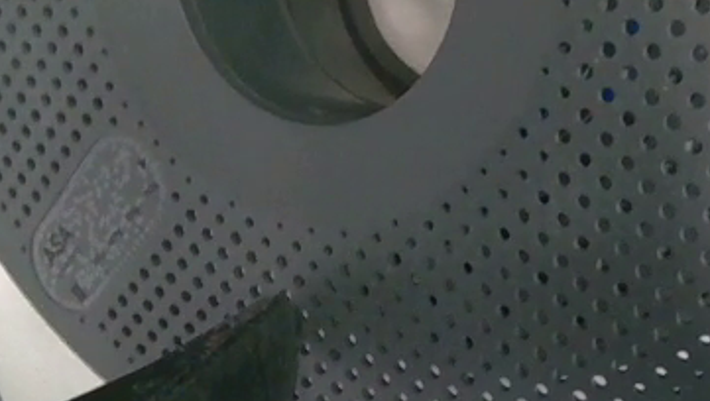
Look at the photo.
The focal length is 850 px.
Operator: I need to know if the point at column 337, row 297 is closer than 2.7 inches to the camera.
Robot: No
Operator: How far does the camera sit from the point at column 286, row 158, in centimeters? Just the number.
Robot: 15.0
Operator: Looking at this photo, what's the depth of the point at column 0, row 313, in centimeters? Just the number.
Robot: 31.2
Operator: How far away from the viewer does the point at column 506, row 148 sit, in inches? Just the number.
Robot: 5.0
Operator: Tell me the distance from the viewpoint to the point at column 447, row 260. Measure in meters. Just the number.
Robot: 0.137
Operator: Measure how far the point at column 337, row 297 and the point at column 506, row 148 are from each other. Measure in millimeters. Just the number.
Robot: 43
